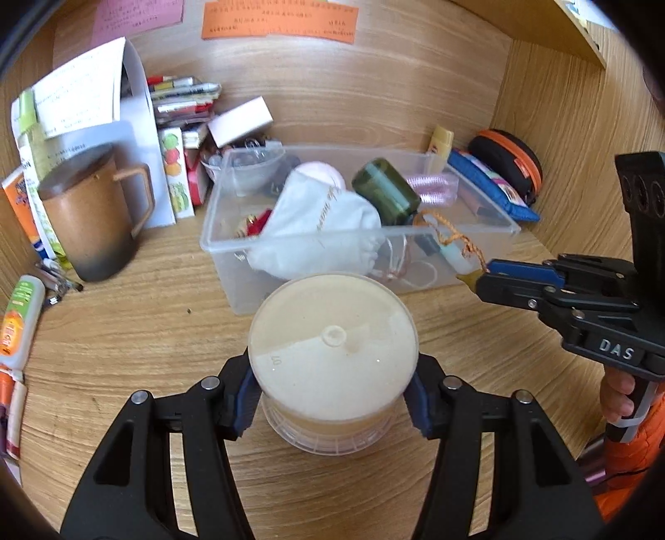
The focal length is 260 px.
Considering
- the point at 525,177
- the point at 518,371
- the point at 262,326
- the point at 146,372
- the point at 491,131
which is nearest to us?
the point at 262,326

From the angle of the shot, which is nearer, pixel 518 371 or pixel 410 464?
pixel 410 464

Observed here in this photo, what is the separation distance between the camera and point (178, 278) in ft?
0.658

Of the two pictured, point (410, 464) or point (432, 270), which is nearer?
point (410, 464)

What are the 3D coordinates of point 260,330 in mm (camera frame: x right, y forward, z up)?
(-23, 77, -19)

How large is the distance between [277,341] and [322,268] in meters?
0.100

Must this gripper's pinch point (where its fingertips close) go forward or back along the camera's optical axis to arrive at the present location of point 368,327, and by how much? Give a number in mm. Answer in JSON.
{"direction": "back", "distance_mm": 52}

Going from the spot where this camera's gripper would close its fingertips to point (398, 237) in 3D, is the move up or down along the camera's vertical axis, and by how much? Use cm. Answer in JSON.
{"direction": "up", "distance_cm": 5.5}

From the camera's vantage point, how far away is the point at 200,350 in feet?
0.520

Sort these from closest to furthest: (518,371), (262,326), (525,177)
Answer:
1. (262,326)
2. (518,371)
3. (525,177)

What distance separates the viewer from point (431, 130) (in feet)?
1.272

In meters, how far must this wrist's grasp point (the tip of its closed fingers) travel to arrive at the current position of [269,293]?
0.066

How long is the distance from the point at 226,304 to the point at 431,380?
16.4 cm

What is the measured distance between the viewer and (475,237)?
0.182 m

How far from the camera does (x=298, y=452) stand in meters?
0.121

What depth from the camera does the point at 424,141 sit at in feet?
1.317

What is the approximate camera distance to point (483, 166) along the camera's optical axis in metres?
0.344

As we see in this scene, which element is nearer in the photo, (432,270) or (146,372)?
(146,372)

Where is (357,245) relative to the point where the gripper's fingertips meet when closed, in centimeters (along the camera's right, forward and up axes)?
(1.5, 2.7, 5.0)

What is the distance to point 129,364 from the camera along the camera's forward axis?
13.6cm

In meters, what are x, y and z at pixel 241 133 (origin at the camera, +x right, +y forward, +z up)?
(-0.104, 0.250, 0.156)

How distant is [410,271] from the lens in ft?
0.651

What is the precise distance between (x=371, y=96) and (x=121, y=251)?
1.273 feet

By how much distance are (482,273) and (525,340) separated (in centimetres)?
12.9

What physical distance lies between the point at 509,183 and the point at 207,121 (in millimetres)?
443

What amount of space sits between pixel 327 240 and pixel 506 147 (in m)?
0.384

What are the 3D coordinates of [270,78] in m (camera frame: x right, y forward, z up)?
(-0.084, 0.268, 0.258)
